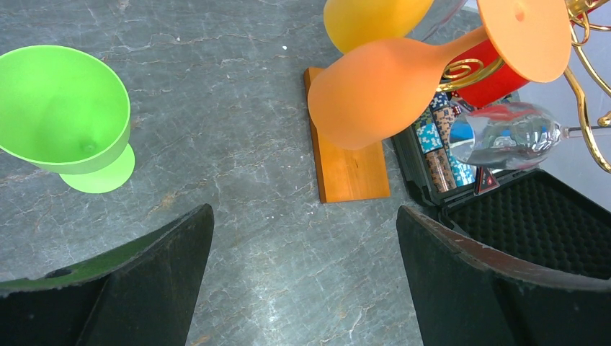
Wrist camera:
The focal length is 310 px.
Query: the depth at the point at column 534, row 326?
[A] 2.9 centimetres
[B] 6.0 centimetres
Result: B
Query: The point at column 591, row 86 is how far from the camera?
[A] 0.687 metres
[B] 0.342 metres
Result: A
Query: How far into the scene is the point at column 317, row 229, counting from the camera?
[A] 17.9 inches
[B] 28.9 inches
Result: A
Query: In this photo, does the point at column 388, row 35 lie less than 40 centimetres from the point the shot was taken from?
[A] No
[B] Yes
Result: B
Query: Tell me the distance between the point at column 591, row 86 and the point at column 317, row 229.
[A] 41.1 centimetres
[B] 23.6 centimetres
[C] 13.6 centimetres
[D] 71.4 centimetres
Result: D
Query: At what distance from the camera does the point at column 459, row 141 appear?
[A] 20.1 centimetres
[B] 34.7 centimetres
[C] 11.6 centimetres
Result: B
